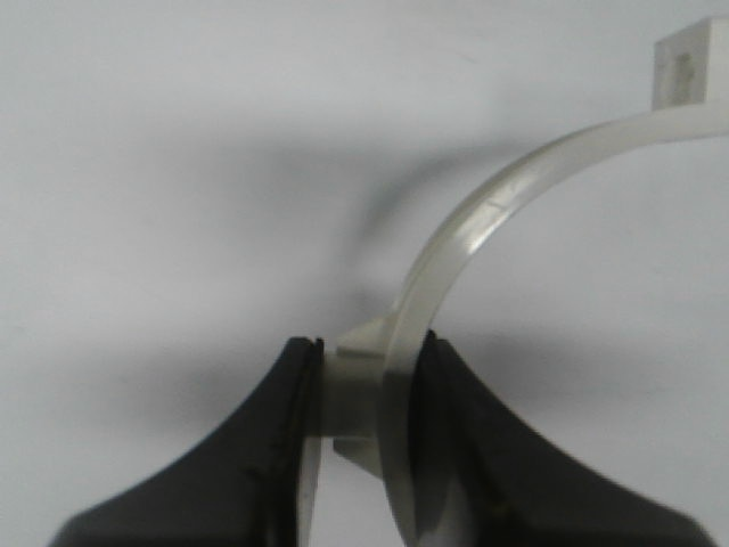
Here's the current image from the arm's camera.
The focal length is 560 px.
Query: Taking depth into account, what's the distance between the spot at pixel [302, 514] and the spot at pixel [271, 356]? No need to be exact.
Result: Looks like 96 mm.
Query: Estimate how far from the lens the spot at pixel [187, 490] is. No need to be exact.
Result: About 66 mm.
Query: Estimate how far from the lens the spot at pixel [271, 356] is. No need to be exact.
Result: Estimated at 184 mm.
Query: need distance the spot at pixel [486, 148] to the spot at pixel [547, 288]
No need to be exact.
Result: 53 mm
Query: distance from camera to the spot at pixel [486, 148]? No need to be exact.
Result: I'd say 188 mm.
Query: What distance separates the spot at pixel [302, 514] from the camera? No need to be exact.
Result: I'd say 90 mm.
